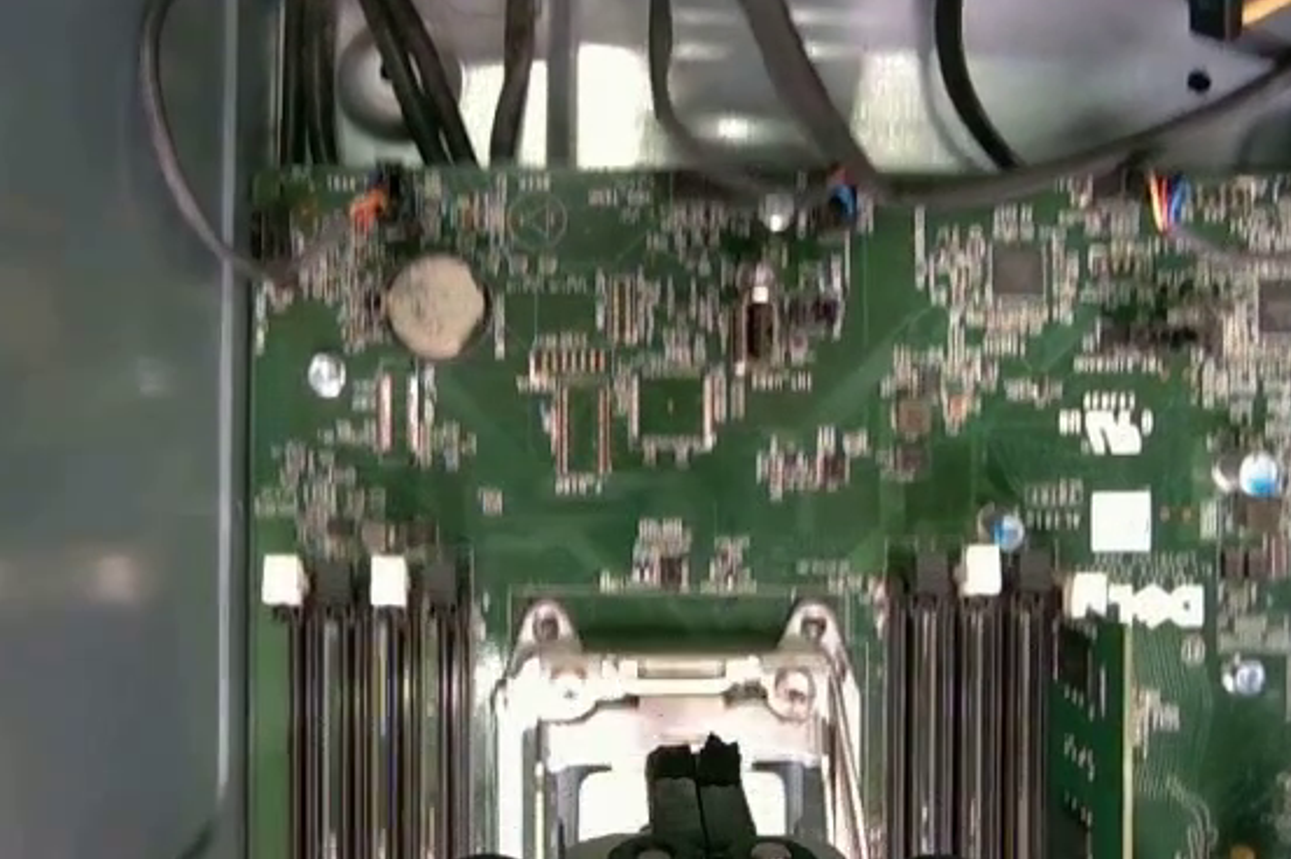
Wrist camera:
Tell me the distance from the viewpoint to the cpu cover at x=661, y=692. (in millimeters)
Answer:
about 188 mm
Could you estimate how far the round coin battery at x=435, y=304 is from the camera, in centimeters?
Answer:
about 18.8 cm
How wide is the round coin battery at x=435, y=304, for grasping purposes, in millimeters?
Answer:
about 21 mm
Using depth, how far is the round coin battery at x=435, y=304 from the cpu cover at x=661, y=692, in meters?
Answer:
about 0.091 m
